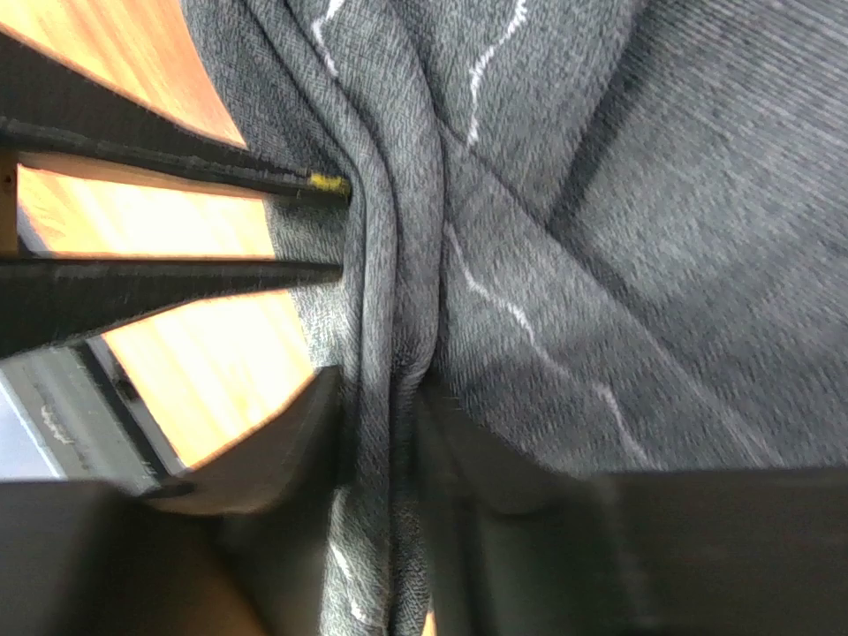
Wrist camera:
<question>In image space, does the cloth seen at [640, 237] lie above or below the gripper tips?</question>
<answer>above</answer>
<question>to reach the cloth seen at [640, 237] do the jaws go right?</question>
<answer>yes</answer>
